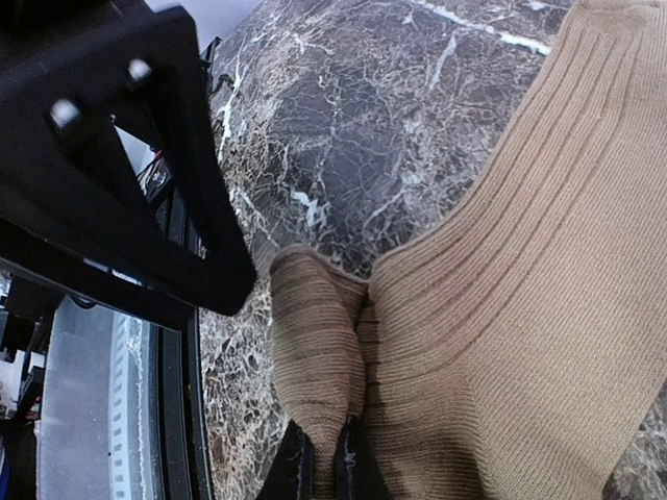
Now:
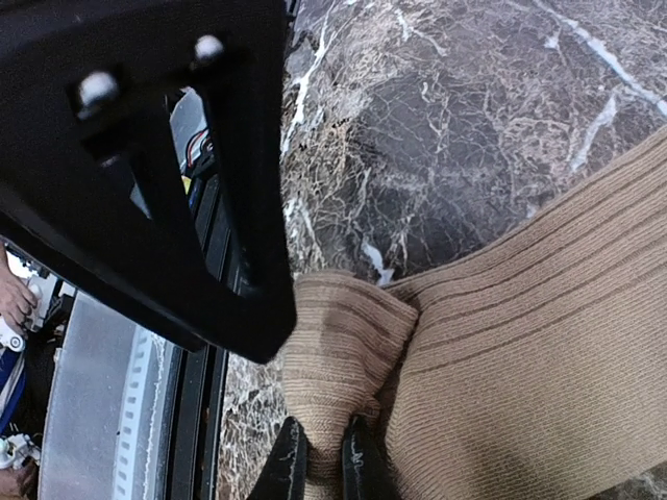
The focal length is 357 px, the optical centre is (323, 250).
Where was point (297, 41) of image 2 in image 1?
[216, 85]
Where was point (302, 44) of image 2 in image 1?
[221, 86]
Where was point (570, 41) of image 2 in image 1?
[421, 14]
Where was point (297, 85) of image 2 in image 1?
[222, 112]
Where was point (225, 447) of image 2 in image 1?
[210, 404]
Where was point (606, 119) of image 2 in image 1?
[449, 51]
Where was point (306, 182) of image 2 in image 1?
[241, 174]
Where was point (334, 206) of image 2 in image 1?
[265, 180]
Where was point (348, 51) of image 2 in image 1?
[259, 75]
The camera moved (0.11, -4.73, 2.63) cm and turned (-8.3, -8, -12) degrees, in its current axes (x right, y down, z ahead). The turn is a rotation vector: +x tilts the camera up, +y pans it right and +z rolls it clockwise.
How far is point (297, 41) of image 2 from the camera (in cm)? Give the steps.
In image 1: (216, 85)
Lens distortion: too large to triangulate
Depth by eye ≈ 28.3 cm
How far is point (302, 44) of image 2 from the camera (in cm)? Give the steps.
In image 1: (221, 86)
Lens distortion: too large to triangulate
Depth by eye ≈ 27.0 cm
